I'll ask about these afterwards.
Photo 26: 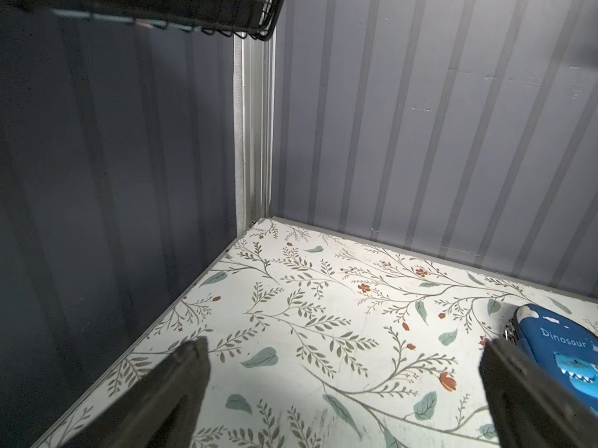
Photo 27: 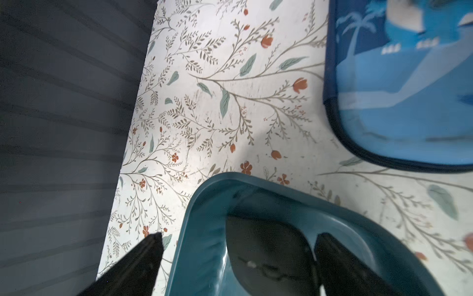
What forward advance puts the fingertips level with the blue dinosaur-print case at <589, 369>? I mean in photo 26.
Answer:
10 cm
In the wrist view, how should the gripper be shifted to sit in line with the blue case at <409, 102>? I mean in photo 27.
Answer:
11 cm right, 6 cm up
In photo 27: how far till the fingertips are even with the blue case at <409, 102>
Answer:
5 cm
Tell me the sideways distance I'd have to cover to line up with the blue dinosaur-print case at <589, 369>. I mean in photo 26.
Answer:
22 cm right
